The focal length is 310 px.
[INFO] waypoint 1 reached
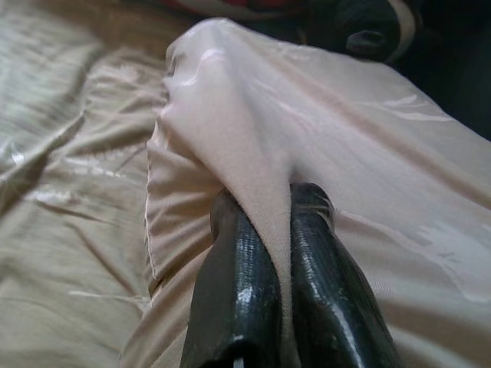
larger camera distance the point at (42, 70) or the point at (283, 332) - The point at (42, 70).
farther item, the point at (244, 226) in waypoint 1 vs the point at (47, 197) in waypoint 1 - The point at (47, 197) in waypoint 1.
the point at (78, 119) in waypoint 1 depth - 39 centimeters.
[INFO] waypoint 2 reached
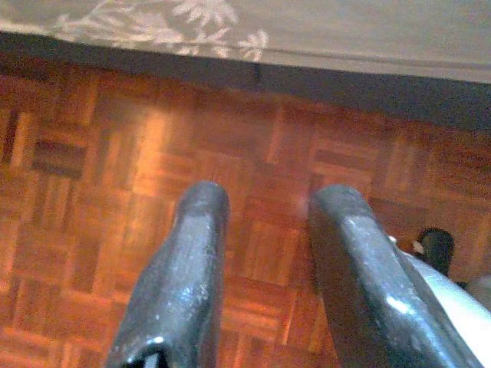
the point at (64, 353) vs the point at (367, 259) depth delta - 69 centimeters.
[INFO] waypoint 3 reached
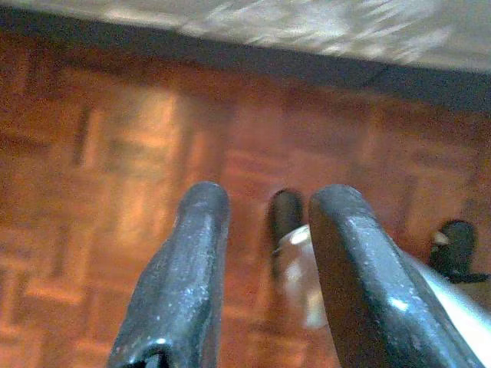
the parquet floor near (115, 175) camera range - 68 centimeters.
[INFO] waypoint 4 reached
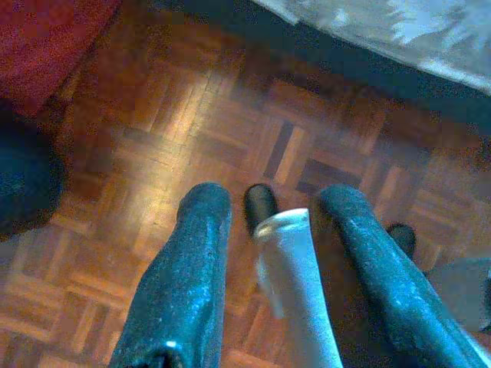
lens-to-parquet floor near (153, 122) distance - 65 centimeters.
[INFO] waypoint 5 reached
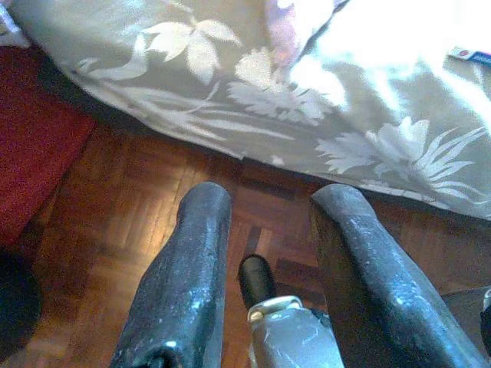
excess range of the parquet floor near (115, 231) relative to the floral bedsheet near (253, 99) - 38 centimeters.
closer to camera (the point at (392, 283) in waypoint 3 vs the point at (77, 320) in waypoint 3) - The point at (392, 283) in waypoint 3.
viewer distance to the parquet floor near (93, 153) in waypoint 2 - 72 centimeters.
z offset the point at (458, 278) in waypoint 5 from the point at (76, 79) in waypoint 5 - 31 centimeters.
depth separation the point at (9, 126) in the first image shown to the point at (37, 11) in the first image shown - 12 centimeters.
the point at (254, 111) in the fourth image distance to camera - 66 centimeters.
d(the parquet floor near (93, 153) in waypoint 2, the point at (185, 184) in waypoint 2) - 24 centimeters.
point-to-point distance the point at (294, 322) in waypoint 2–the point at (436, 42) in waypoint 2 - 60 centimeters.
